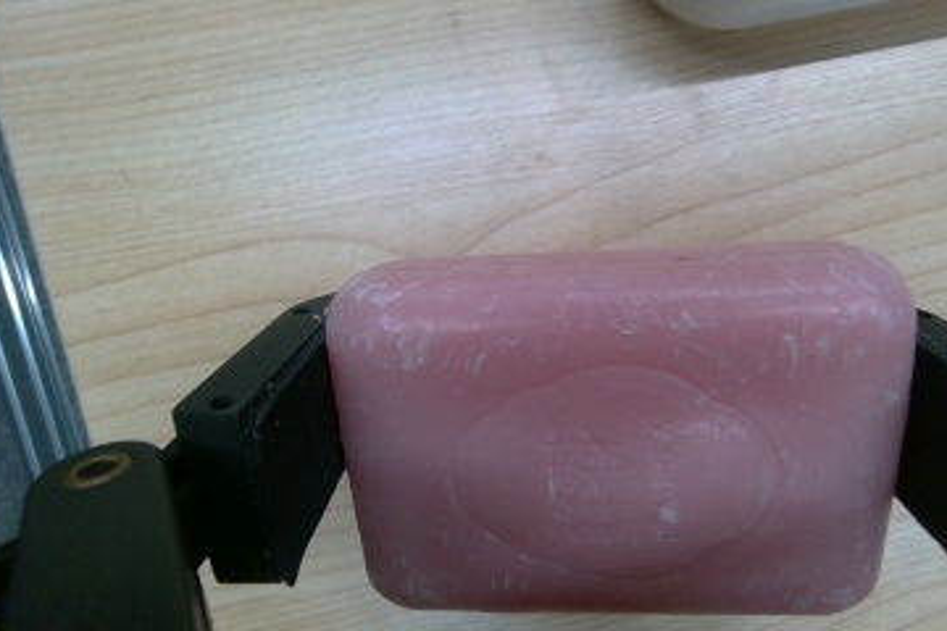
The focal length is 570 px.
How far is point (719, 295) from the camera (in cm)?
7.0
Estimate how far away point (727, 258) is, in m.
0.074
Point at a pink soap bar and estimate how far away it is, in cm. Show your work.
Position in the image: (622, 411)
Edges: (343, 428), (900, 428)
Size in pixels = 900 - 343 = 557 px
True size: about 7.6 cm
Distance from the camera = focal length * true size / size in pixels = 570 * 7.6 / 557 = 7.8 cm
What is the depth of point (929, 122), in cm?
12.7
